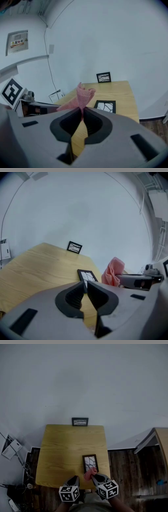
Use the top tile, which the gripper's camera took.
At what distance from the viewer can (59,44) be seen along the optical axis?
65.8 centimetres

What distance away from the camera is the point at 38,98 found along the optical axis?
69.3 centimetres

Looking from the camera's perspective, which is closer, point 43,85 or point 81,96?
point 81,96

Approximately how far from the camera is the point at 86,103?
100 mm

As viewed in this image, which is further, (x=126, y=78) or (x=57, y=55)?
(x=57, y=55)

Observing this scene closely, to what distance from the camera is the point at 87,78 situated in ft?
2.112

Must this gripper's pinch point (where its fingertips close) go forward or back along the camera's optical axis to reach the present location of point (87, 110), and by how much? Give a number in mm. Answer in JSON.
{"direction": "back", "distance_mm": 21}

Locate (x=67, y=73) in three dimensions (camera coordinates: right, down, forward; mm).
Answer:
(-284, -181, 829)

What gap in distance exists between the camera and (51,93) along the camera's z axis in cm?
90.4

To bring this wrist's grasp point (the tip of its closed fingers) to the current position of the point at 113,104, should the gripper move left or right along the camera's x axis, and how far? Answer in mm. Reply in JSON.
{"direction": "right", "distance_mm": 162}

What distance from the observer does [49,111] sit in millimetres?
108

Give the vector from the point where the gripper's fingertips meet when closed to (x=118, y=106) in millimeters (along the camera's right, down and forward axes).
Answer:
(186, 64, 104)

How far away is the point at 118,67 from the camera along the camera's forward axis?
0.397 meters

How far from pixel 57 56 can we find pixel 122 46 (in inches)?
40.11

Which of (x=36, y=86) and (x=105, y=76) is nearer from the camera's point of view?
(x=105, y=76)

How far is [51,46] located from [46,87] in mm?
824

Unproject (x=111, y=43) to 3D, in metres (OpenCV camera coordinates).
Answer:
(0.253, -0.361, 0.335)

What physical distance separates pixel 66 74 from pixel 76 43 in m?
0.533

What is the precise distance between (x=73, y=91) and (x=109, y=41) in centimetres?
63.5

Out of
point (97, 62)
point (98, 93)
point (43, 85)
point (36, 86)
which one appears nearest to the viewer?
point (98, 93)

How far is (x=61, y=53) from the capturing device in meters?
0.720

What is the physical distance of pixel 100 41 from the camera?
377mm

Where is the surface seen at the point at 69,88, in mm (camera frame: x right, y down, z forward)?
(-307, 92, 989)

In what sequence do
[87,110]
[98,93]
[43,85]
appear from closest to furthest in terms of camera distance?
[87,110]
[98,93]
[43,85]

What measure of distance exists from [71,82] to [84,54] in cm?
51.5

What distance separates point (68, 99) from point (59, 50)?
0.852m

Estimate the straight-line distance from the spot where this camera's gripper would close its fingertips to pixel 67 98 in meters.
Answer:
0.373
